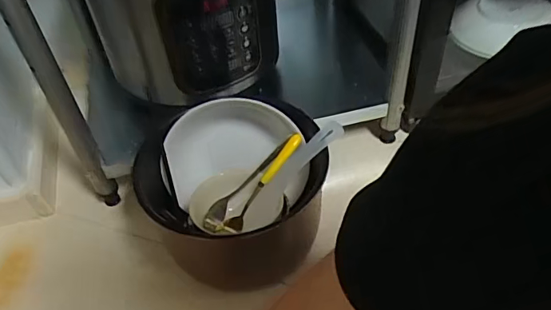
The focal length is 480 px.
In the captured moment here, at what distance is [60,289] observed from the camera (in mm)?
694

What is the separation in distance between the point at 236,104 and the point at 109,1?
0.690ft

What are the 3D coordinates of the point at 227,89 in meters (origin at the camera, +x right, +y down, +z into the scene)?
(-0.073, -0.097, 0.721)

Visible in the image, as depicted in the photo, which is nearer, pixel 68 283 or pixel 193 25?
pixel 193 25

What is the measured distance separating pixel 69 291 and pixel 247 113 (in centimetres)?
37.8

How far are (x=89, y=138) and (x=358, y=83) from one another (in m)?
0.47

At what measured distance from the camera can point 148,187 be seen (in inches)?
25.12

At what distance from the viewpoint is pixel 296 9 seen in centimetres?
110.9

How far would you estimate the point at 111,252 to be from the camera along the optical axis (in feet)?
2.34

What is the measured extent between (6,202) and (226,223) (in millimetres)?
377

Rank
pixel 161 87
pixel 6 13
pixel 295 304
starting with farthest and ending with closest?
1. pixel 161 87
2. pixel 6 13
3. pixel 295 304

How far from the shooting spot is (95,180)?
709 mm

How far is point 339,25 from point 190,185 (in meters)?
0.54

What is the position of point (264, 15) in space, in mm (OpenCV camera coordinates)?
(-16, -198, 695)

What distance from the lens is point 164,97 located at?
2.347 ft

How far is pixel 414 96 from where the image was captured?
0.76 meters

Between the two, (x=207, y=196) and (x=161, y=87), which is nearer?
(x=207, y=196)

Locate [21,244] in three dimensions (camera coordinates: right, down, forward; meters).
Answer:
(-0.376, 0.132, 0.691)

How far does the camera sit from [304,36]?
1216mm

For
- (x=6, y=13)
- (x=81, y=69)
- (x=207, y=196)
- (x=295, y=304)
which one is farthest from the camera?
(x=81, y=69)

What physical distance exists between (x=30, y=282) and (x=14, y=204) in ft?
0.43

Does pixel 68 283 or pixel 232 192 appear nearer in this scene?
pixel 232 192

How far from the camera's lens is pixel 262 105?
2.039ft
